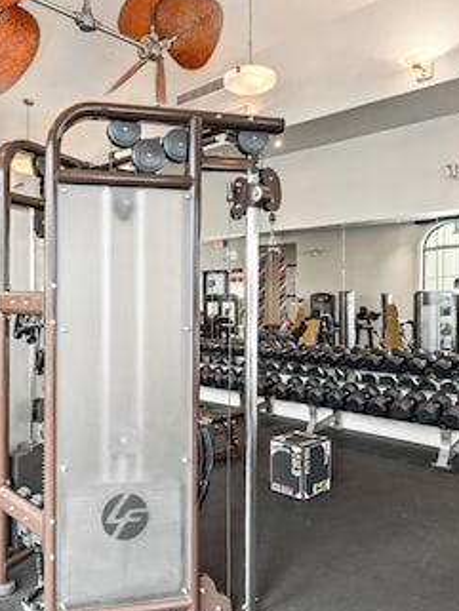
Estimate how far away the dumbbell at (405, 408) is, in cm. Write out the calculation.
Edges: (392, 402), (423, 402)
True size ≈ 28.6 cm
Size in pixels = 423 - 392 = 31 px
Focal length ≈ 570 px
Distance = focal length · true size / size in pixels = 570 · 28.6 / 31 = 525.9 cm
